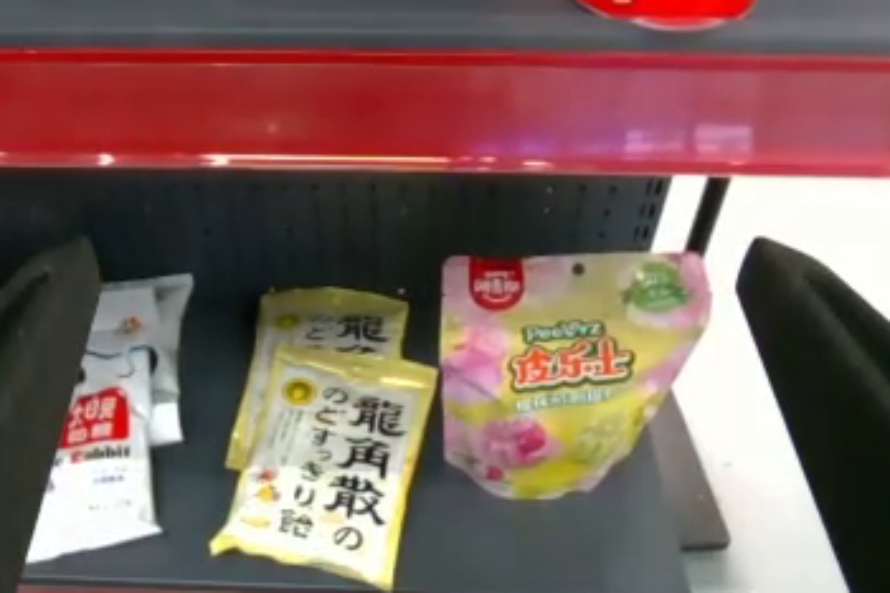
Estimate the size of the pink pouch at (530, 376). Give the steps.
Actual size ≈ 15.9 cm
Endpoints: (442, 379), (678, 372)
Size in the image = √((678 − 442)² + (379 − 372)²) = 236 px
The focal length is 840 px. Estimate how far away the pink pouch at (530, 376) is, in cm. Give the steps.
Depth = focal length × actual size ÷ size in the image = 840 × 15.9 ÷ 236 = 56.6 cm
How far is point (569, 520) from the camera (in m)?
0.625
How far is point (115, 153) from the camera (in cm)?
28.7
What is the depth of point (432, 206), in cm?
72.5
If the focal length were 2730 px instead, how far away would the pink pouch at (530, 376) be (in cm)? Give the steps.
Depth = focal length × actual size ÷ size in the image = 2730 × 15.9 ÷ 236 = 183.9 cm
